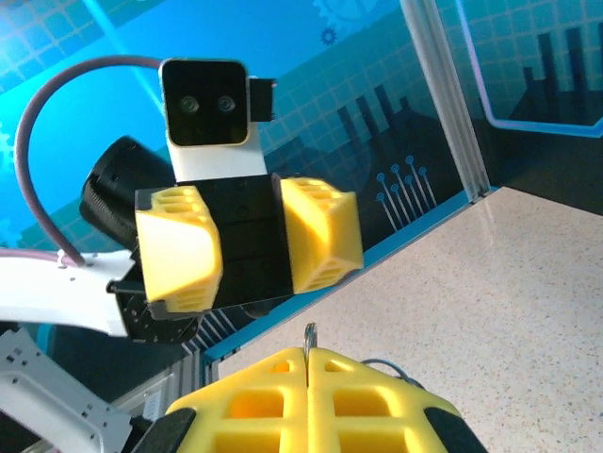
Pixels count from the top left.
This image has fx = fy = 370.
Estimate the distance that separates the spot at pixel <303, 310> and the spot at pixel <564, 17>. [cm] 62.4 centimetres.
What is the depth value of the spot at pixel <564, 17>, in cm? 47.6 centimetres.
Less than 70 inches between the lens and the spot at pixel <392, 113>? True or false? True.
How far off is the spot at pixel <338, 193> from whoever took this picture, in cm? 16.3 centimetres.
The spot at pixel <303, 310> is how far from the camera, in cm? 76.0 centimetres.
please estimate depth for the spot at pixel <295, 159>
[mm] 737 millimetres.
